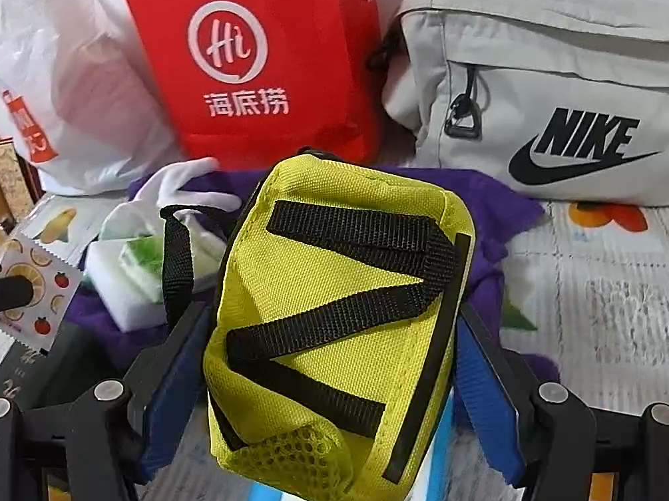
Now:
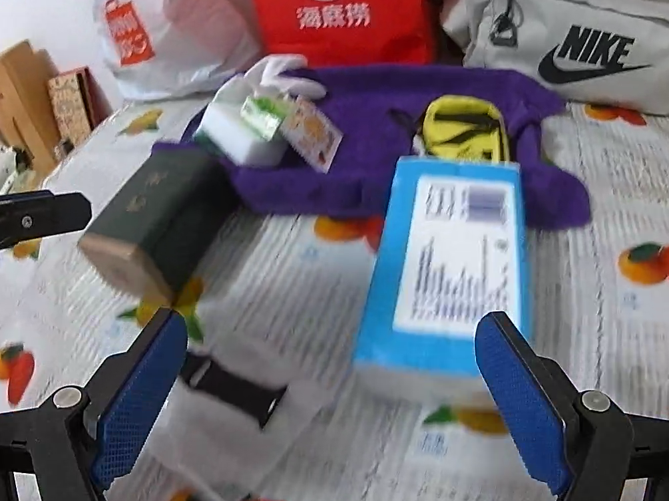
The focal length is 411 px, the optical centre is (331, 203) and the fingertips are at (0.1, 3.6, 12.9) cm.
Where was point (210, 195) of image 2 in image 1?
[94, 361]
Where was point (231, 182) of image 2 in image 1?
[110, 357]
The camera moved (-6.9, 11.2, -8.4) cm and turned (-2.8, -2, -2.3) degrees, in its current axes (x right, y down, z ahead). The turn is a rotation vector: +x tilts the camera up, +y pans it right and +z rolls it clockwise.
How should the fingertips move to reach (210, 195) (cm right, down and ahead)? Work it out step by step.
Match in image 1: (94, 361)
Lens distortion: too large to triangulate
Depth ~ 32.9 cm
Right of the camera ~ -10.1 cm
Down from the camera ~ -0.7 cm
Offset = (right, down, depth) - fingertips = (-10.1, -0.7, 32.9) - (0.1, 3.6, 12.9) = (-10.2, -4.3, 20.0) cm
Would closing now pinch that exact spot? no
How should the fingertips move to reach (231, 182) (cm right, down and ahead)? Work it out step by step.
Match in image 1: (110, 357)
Lens distortion: too large to triangulate
Depth ~ 34.4 cm
Right of the camera = (x - centre x) * depth / focal length = (231 - 331) * 34.4 / 411 = -8.4 cm
Down from the camera = (y - centre y) * depth / focal length = (182 - 203) * 34.4 / 411 = -1.8 cm
Offset = (right, down, depth) - fingertips = (-8.4, -1.8, 34.4) - (0.1, 3.6, 12.9) = (-8.5, -5.4, 21.5) cm
Would closing now pinch that exact spot? no
